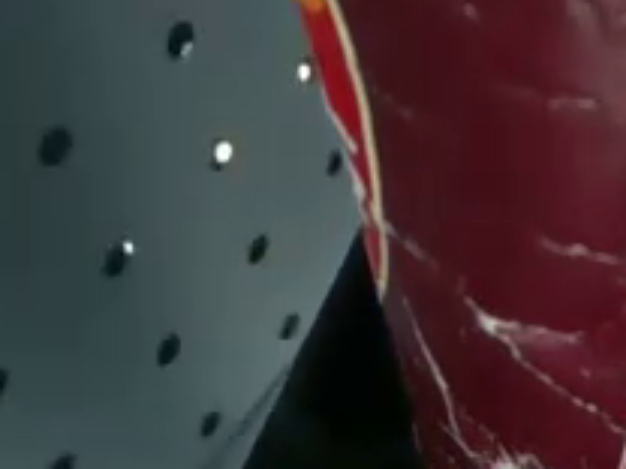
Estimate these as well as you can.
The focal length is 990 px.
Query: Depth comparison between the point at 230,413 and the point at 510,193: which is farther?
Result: point at 230,413
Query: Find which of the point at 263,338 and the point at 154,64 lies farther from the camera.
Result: point at 263,338
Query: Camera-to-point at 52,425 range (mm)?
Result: 158
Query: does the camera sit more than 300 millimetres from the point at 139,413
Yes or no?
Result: no
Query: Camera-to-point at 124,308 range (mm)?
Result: 161
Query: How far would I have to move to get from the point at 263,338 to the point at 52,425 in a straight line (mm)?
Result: 48
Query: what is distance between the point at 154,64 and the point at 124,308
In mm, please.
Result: 39
